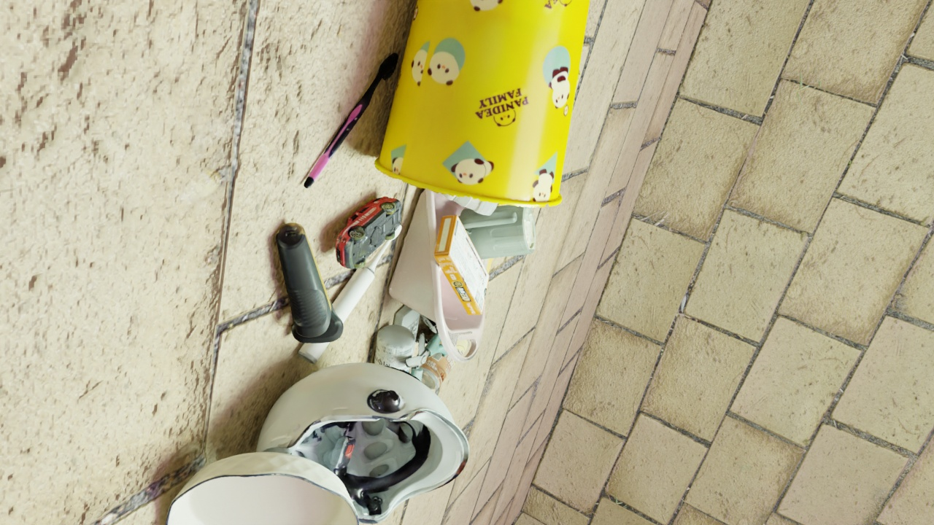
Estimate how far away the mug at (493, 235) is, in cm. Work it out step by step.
Endpoints: (460, 219), (535, 220)
Actual size ≈ 11.5 cm
Size in the image = √((535 − 460)² + (220 − 219)²) = 75 px
Focal length ≈ 670 px
Depth = focal length × actual size ÷ size in the image = 670 × 11.5 ÷ 75 = 102.7 cm
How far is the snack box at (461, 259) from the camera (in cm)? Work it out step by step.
Endpoints: (439, 226), (483, 310)
Actual size ≈ 14.1 cm
Size in the image = √((483 − 439)² + (310 − 226)²) = 95 px
Depth = focal length × actual size ÷ size in the image = 670 × 14.1 ÷ 95 = 99.4 cm
